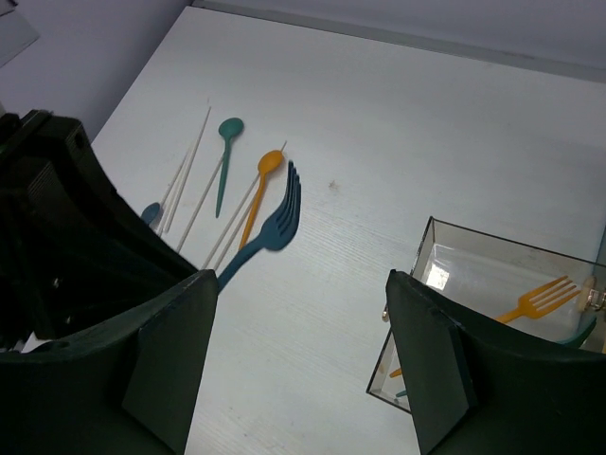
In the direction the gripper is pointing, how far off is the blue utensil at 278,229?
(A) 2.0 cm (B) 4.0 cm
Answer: B
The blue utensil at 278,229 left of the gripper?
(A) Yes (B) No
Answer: A
